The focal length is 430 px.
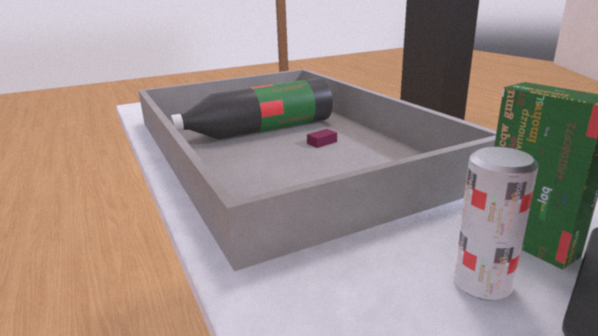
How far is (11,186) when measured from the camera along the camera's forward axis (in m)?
2.209

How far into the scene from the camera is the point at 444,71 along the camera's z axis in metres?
2.233

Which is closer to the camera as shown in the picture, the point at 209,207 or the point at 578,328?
the point at 578,328

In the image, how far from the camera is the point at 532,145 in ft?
1.393

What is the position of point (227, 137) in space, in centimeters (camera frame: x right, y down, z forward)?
(-13.5, -5.7, 80.9)

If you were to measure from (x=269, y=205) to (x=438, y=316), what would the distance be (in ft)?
0.620

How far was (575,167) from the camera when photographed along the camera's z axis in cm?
39.6

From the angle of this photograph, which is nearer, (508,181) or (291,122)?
(508,181)

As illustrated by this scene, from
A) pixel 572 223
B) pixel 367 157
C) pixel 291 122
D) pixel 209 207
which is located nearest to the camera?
pixel 572 223

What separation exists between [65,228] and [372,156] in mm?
1572

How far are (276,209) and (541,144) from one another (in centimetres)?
26.9

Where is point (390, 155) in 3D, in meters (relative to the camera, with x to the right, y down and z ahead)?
(0.154, -0.021, 0.717)

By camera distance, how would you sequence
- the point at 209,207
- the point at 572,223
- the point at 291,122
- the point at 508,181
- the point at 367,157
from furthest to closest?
the point at 291,122 > the point at 367,157 > the point at 209,207 > the point at 572,223 > the point at 508,181

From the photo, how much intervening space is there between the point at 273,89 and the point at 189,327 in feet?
2.630

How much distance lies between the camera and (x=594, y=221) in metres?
0.514

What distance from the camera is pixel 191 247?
49.0 cm

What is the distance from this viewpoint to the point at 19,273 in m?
1.521

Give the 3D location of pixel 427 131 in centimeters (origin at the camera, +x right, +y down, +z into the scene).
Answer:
(21.1, -6.0, 70.6)

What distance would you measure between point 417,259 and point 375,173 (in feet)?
0.345

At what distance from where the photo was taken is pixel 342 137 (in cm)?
81.1

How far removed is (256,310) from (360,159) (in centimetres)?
37.5

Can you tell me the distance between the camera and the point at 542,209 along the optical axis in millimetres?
433
